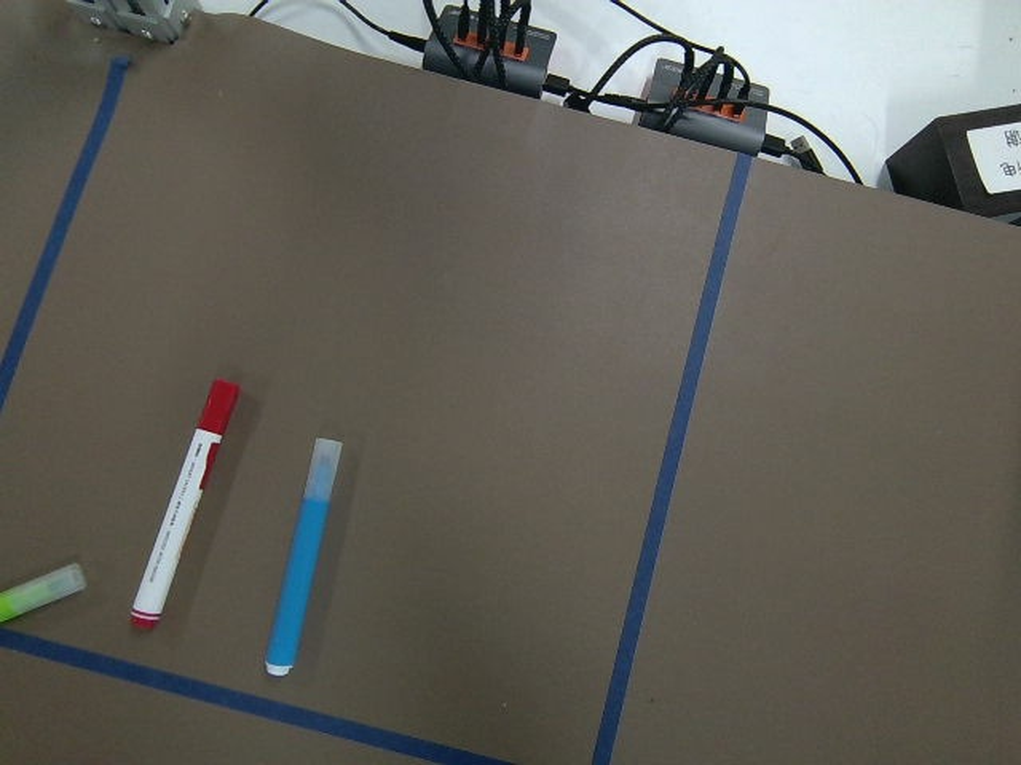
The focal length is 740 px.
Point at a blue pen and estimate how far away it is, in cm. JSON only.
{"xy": [299, 574], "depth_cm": 41.7}
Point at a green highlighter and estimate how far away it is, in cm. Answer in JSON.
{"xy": [61, 582], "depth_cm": 41.4}
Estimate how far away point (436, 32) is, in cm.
52.7
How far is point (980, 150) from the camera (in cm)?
52.7
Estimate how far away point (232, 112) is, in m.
0.470
